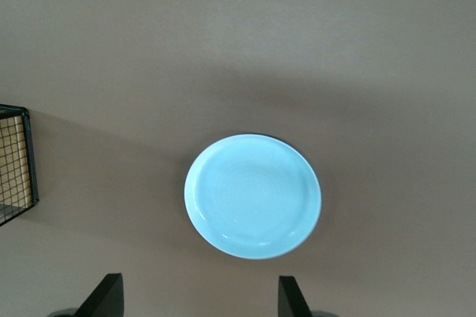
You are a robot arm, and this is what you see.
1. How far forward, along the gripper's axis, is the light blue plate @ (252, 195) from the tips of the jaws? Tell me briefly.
Roughly 287mm ahead of the tips.
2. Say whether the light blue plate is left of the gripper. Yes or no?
no
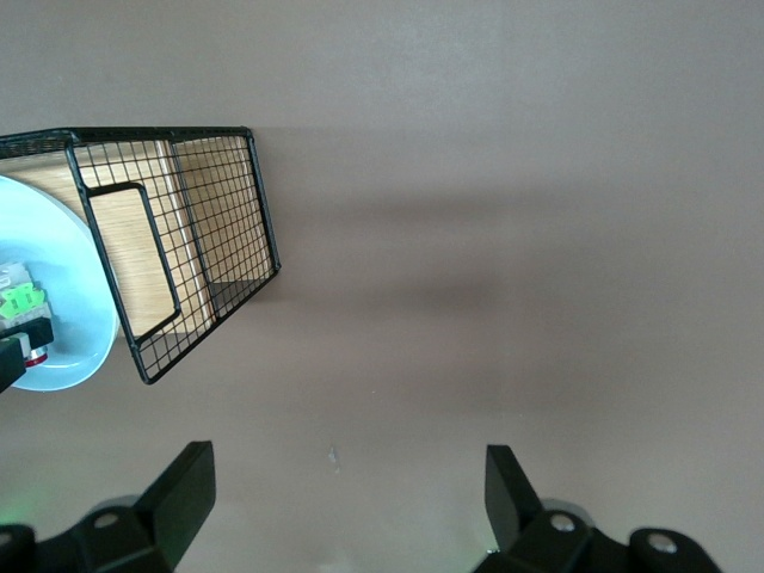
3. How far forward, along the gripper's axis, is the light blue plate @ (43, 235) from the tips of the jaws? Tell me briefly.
Roughly 214mm ahead of the tips.
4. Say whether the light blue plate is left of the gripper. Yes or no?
yes
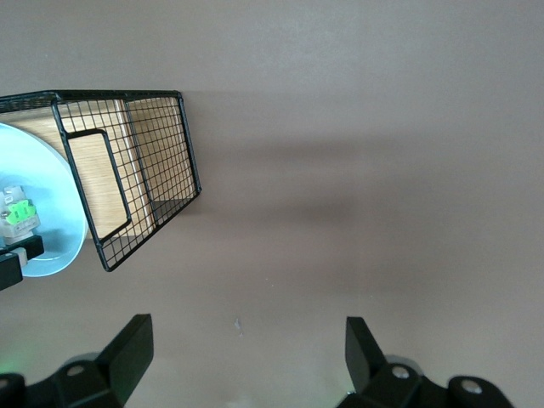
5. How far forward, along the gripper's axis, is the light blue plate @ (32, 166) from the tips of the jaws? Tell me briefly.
Roughly 216mm ahead of the tips.
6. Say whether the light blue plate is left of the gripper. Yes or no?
yes
